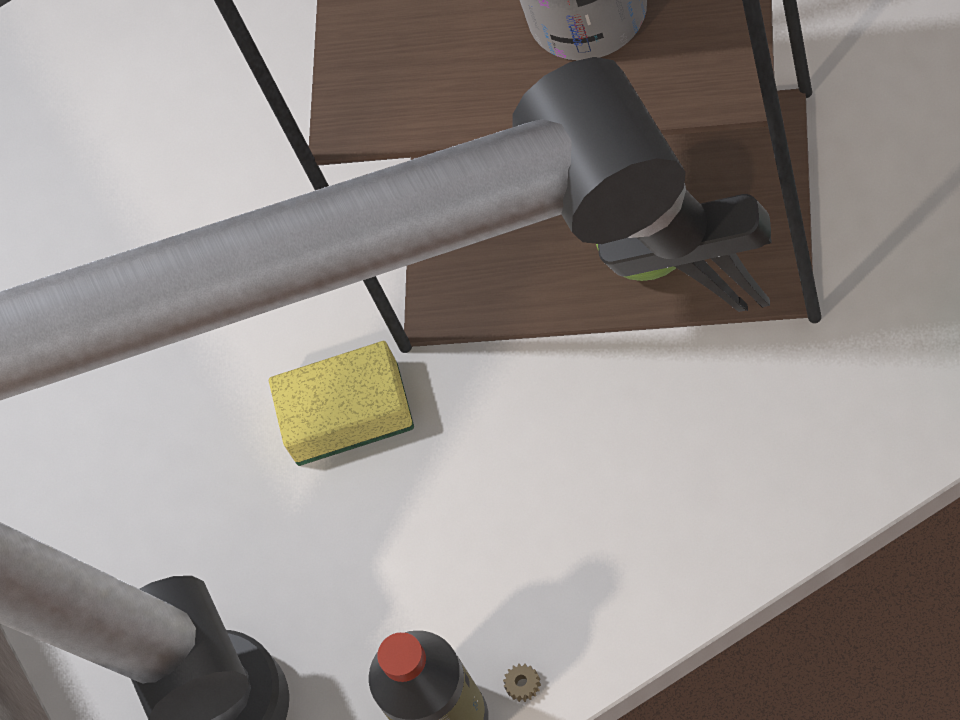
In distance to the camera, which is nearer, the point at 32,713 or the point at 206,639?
the point at 206,639

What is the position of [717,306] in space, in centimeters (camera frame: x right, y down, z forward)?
(17.6, -4.0, 192.5)

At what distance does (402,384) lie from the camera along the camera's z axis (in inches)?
76.90

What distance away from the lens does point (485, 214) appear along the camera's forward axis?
56.85 inches

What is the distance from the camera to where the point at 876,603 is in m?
2.669

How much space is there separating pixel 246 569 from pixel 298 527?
4.9 centimetres

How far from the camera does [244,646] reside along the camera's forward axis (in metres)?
1.854

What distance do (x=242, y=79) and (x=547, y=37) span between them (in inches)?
18.86

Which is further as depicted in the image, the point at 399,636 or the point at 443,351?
the point at 443,351

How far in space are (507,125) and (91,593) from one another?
40.5 centimetres

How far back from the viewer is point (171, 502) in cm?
195.6

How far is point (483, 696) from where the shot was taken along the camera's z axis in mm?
1837

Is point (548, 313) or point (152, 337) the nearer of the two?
point (152, 337)

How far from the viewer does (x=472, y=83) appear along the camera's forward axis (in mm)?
1723

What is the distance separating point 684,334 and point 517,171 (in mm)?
507

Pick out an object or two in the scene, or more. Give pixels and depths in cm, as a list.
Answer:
- sponge (340, 403): 191.9 cm
- bottle (423, 680): 172.4 cm

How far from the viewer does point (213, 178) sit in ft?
6.807

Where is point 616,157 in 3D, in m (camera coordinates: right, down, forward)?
(0.076, -0.112, 1.444)
